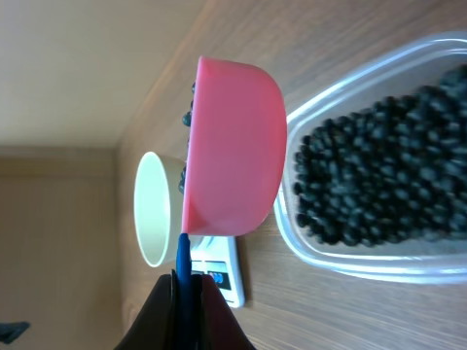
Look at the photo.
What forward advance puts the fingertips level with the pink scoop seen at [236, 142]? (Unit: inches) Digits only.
1.0
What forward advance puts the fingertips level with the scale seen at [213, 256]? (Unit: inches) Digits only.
11.5
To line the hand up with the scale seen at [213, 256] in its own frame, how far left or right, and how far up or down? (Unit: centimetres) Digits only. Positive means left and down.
-3.5, 22.4
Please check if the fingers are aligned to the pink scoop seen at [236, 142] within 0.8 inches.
no
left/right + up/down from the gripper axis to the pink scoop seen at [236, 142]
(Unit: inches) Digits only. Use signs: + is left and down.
-0.6, -1.5
